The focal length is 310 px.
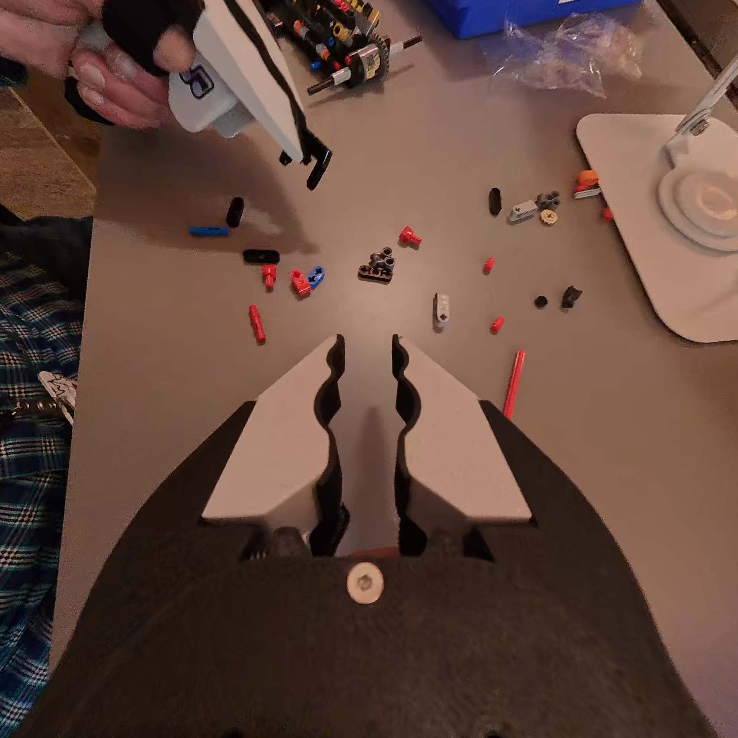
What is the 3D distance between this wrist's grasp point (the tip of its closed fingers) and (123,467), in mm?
145

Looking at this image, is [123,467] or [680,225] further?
[680,225]

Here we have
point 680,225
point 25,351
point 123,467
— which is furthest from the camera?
point 680,225

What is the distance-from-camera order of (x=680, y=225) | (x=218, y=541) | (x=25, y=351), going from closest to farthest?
(x=218, y=541)
(x=25, y=351)
(x=680, y=225)

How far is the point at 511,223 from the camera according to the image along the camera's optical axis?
9.43 inches

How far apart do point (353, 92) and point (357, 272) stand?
18.2cm

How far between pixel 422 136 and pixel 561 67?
16.7 centimetres

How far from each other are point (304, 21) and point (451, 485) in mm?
373

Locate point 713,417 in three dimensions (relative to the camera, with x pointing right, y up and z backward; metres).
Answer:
(0.226, -0.032, -0.203)

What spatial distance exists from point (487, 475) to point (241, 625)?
55mm

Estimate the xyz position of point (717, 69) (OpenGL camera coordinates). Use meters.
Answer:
(0.381, 0.327, -0.338)

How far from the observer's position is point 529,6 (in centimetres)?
30.3

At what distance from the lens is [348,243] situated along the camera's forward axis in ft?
0.720

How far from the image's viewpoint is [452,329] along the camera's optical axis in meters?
0.206

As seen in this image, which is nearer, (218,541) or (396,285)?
(218,541)

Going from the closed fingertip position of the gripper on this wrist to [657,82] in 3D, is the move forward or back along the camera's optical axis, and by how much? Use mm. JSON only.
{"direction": "forward", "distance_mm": 163}

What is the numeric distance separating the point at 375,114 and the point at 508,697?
34.0 cm

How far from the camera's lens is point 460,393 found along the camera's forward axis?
0.097m

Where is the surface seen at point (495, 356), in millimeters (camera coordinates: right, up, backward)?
(83, 8, -203)

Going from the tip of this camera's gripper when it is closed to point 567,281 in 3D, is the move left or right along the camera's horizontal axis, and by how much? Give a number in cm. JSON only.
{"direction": "right", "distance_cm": 14.5}

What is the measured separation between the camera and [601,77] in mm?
308

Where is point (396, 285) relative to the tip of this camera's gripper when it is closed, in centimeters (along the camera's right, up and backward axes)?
(1.8, 4.2, -6.0)

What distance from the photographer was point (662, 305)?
223 mm

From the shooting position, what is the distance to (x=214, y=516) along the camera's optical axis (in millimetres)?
63

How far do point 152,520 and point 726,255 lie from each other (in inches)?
15.43

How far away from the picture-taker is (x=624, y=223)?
0.805 ft
